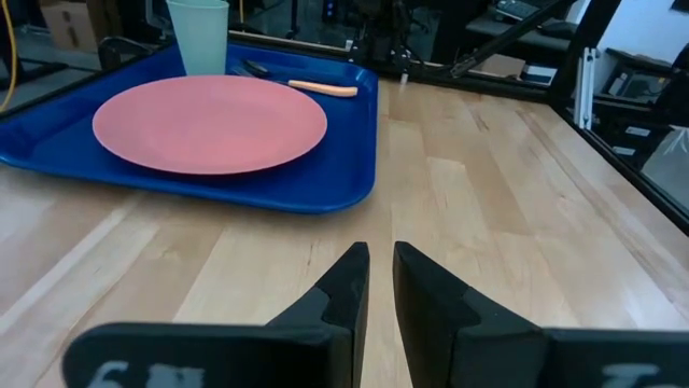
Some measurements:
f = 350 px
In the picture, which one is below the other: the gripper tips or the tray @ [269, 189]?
the gripper tips
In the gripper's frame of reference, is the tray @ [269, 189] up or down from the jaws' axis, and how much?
5.6 cm down
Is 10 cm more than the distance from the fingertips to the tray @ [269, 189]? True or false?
false
